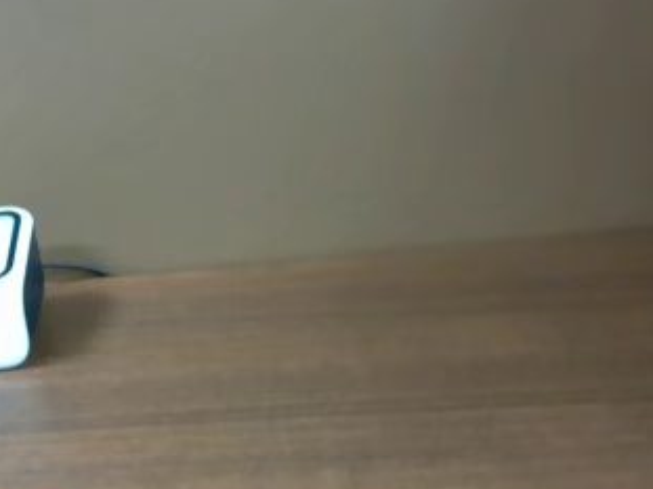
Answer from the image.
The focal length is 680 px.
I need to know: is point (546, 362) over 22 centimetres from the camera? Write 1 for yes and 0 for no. 1
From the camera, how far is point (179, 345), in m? 0.497 metres.
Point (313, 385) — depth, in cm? 44.8 centimetres.
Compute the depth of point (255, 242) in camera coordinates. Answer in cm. 63.0 centimetres.
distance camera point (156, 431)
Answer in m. 0.402 metres.
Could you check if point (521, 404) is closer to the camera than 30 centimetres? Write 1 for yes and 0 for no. 0
